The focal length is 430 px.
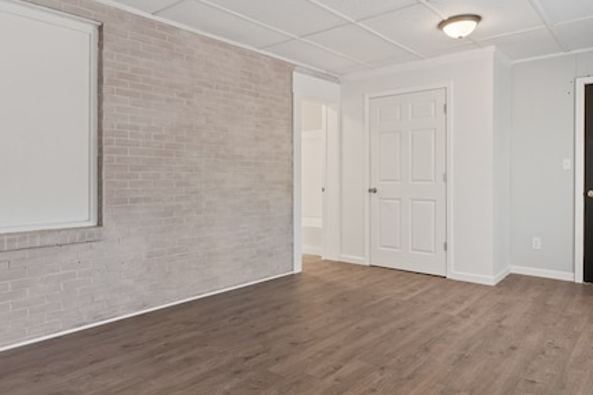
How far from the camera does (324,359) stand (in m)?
2.82

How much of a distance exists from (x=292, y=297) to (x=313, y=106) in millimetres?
3287

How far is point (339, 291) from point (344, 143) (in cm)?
216

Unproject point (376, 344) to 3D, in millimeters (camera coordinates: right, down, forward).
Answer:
(552, 1018, 3068)

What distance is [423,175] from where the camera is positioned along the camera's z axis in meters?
5.11

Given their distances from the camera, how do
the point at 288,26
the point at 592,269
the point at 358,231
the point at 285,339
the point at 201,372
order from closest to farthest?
the point at 201,372 → the point at 285,339 → the point at 288,26 → the point at 592,269 → the point at 358,231

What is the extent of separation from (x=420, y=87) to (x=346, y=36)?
1416 millimetres

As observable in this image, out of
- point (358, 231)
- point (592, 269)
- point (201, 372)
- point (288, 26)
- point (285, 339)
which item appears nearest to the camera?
point (201, 372)

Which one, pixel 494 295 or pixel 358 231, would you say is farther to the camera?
pixel 358 231

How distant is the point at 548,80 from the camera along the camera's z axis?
482 centimetres

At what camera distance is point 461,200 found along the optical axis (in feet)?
15.9

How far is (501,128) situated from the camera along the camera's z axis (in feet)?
15.9

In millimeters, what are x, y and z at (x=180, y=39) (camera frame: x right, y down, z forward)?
(-1064, -1457, 3802)

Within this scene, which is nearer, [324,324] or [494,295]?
[324,324]

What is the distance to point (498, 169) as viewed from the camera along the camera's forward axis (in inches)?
188

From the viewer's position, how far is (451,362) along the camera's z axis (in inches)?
110

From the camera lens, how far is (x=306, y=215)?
6.48 metres

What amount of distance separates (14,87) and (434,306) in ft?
12.5

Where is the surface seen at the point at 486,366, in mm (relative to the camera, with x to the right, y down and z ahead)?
(1169, 1038, 2750)

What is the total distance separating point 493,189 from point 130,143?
3.69 meters

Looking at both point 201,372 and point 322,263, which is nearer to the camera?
point 201,372

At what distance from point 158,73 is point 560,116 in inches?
169

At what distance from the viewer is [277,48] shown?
4.47 metres
